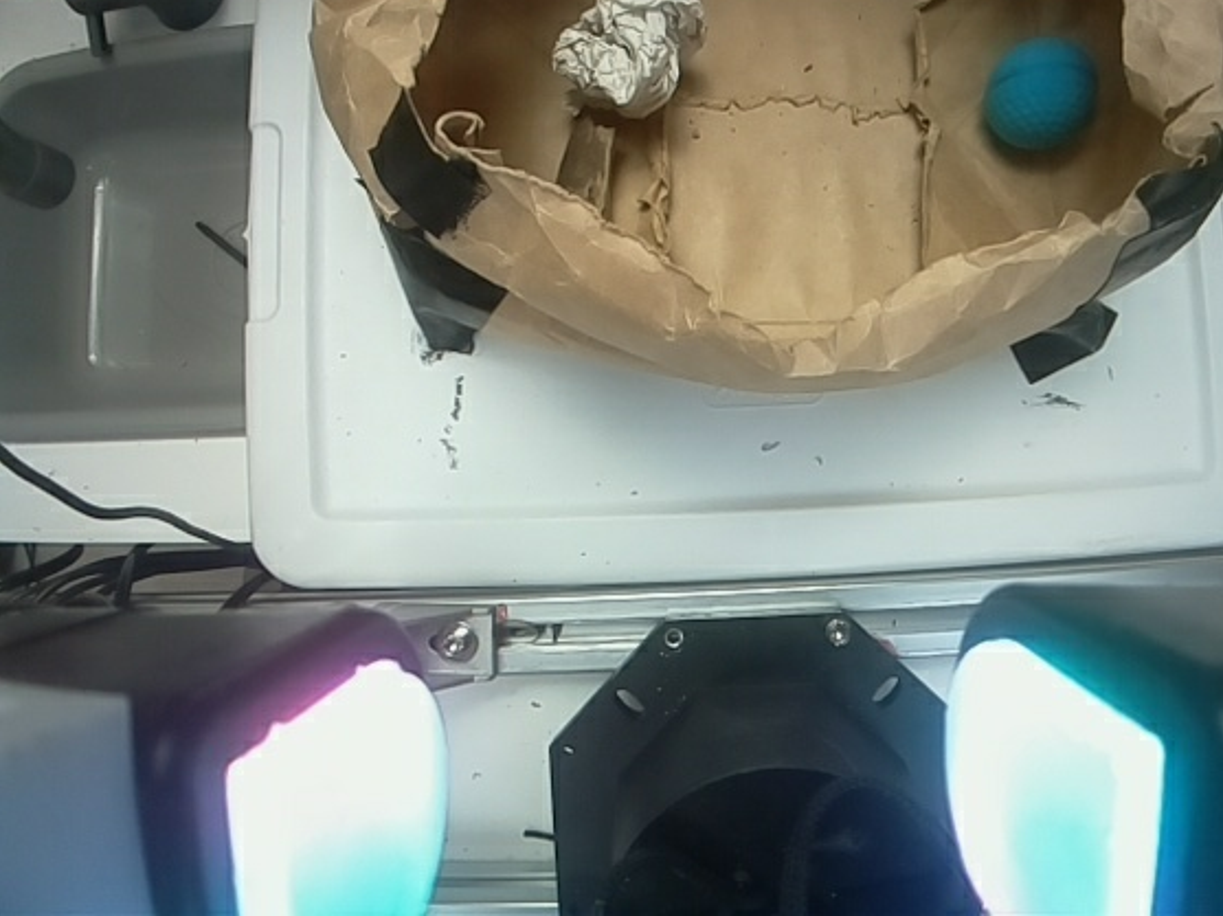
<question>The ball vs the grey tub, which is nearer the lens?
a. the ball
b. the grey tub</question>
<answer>a</answer>
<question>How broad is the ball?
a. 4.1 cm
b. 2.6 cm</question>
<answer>a</answer>
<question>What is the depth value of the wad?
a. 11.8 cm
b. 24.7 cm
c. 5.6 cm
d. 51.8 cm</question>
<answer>b</answer>
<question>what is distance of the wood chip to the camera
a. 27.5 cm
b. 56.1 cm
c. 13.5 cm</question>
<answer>a</answer>
